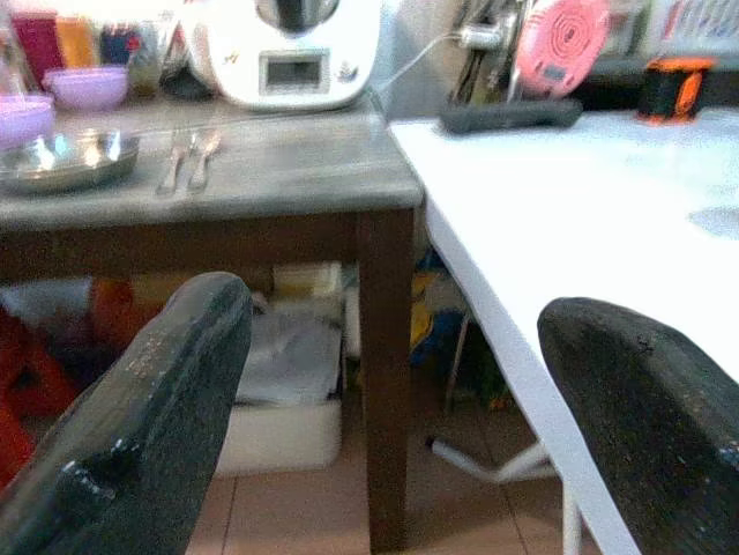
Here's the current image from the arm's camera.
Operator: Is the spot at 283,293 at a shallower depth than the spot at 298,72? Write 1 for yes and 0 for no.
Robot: 0
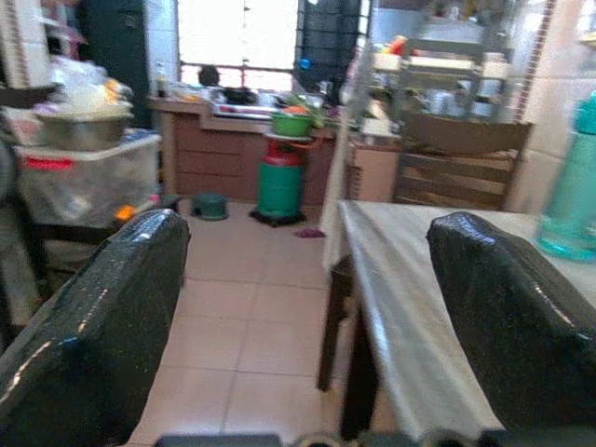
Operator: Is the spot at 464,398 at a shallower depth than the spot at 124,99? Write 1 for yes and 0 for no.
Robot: 1
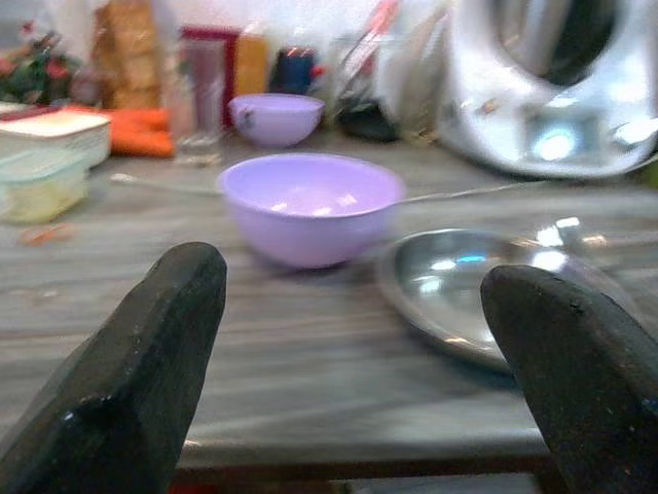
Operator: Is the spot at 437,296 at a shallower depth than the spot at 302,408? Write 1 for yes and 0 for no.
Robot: 0
